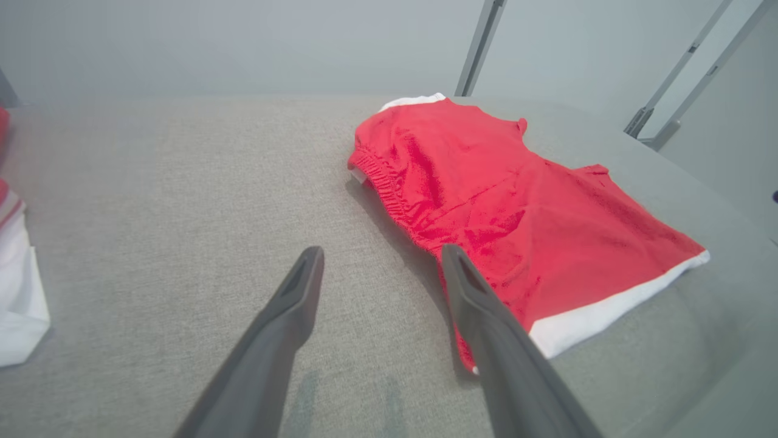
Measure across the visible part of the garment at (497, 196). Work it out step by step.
Physical size ~ 30.8 cm
Edges: (388, 104), (631, 308)
Size in the image = sqrt((631 - 388)**2 + (308 - 104)**2) = 317 px
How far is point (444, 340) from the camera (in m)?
0.193
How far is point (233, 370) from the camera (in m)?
0.060
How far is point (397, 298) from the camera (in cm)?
20.3
